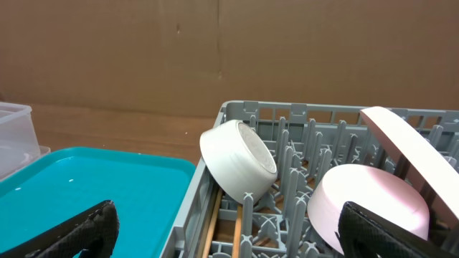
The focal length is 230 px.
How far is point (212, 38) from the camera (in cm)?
56.3
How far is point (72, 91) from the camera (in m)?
0.715
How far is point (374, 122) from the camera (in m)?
0.237
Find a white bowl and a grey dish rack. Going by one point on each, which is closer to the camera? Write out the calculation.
White bowl: at (234, 151), depth ~ 27.0 cm
Grey dish rack: at (314, 140), depth ~ 42.6 cm
Compare the depths: 27.0 < 42.6
Closer to the camera: white bowl
